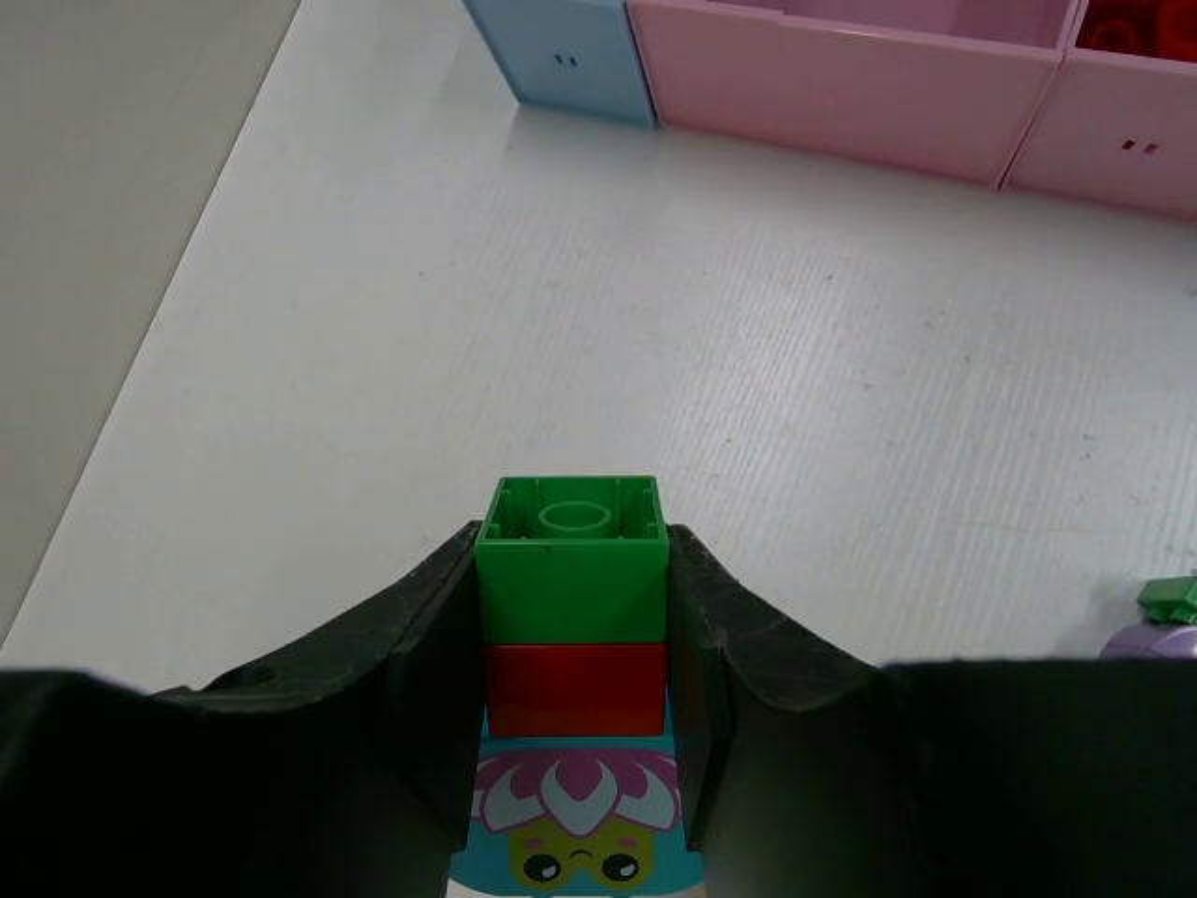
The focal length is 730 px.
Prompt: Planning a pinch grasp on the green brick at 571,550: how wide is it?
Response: Roughly 3.2 cm.

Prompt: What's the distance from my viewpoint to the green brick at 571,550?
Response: Estimated at 12.1 cm.

